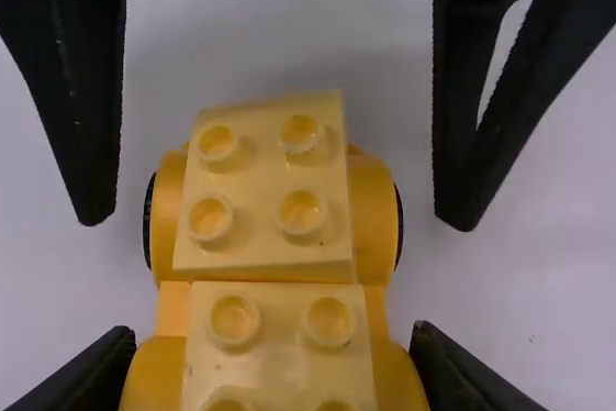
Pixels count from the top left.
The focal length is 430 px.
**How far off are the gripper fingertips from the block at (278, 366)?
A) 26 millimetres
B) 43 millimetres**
A)

